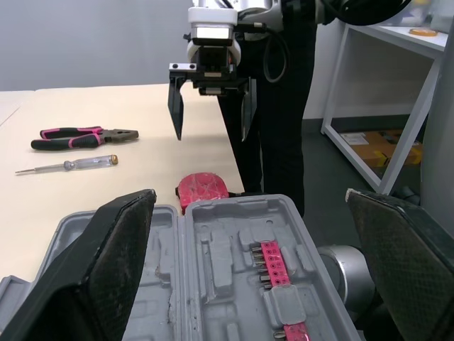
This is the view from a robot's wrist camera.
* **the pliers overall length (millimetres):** 151
